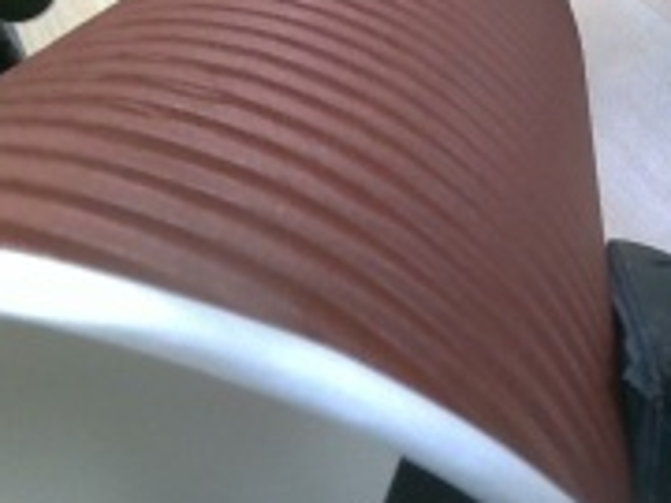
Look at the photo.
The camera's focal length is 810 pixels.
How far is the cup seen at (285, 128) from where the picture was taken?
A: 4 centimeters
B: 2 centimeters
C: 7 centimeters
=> C
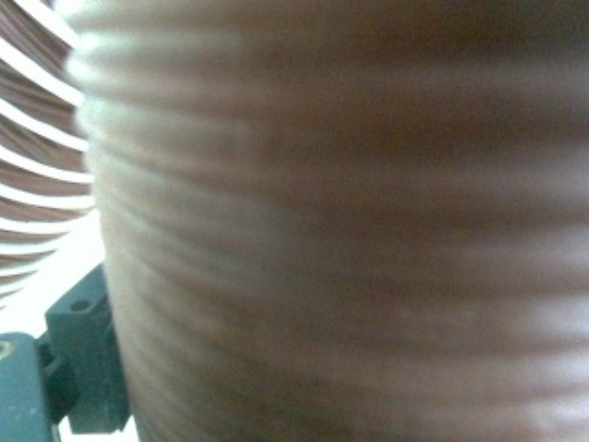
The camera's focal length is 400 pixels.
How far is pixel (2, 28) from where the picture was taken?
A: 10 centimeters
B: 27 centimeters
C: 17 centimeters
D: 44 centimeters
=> A
